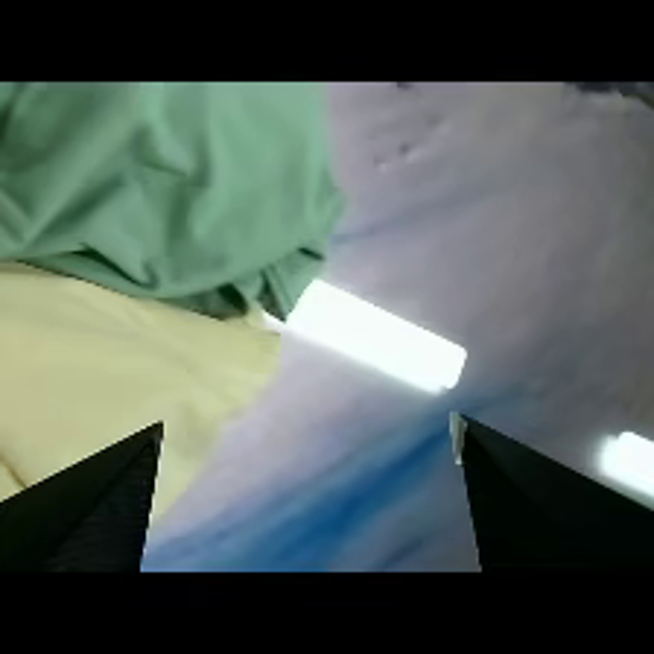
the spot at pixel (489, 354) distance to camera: 47 centimetres
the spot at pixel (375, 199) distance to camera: 43 centimetres
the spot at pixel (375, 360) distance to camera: 44 centimetres
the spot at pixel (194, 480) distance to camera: 39 centimetres
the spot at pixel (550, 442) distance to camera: 49 centimetres
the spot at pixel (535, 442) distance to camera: 49 centimetres
